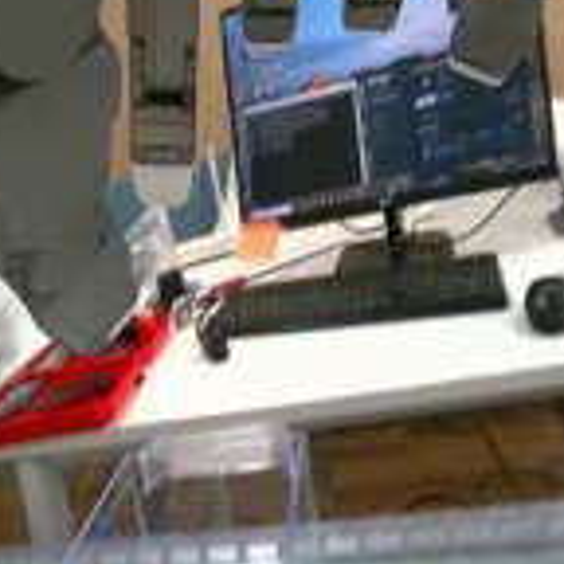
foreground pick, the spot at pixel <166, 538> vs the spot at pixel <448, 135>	The spot at pixel <166, 538>
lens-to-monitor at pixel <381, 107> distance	73.4 cm
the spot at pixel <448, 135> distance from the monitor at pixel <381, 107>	9.3 cm
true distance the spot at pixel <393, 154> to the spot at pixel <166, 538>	53.7 cm
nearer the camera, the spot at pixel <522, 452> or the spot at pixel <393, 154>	The spot at pixel <393, 154>
